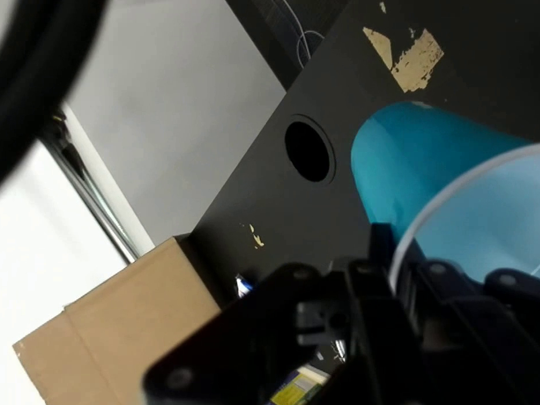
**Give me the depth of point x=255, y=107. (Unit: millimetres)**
1385 mm

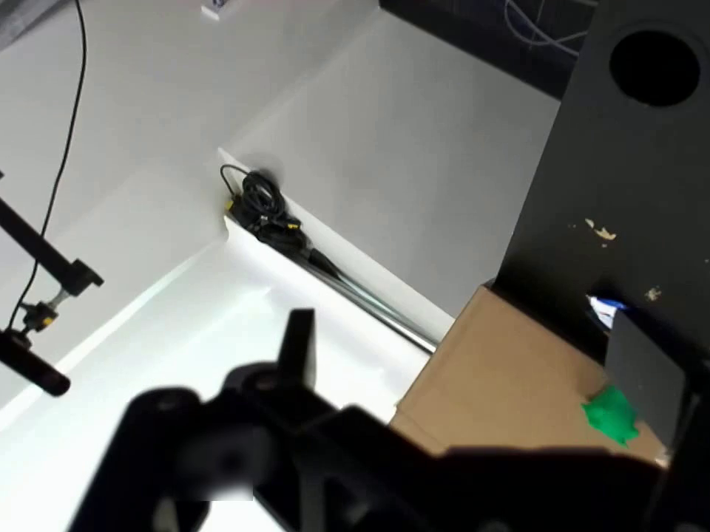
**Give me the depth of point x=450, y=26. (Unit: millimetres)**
1476 mm

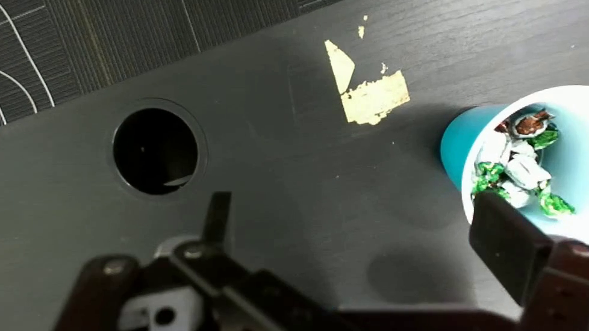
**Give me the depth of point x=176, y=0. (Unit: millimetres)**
1022 mm

